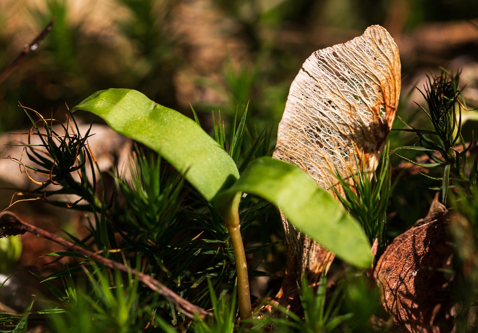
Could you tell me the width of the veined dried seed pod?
0.015 meters
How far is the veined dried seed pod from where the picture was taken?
0.081 meters
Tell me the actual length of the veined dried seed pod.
0.040 meters
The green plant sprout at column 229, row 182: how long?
0.041 meters
